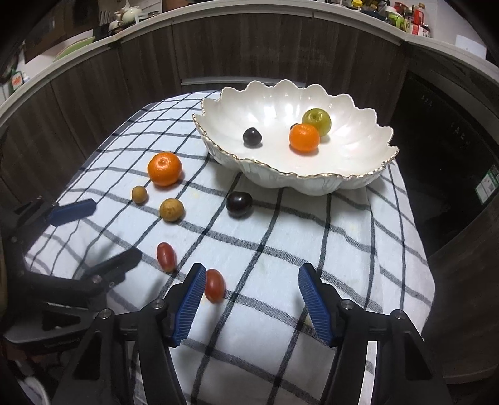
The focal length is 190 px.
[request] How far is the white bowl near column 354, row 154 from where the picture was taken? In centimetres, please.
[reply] 25.1 centimetres
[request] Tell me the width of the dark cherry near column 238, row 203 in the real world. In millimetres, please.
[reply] 27 millimetres
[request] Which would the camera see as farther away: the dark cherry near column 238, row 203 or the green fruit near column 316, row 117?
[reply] The green fruit
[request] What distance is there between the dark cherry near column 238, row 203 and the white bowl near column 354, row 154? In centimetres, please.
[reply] 19.5 centimetres
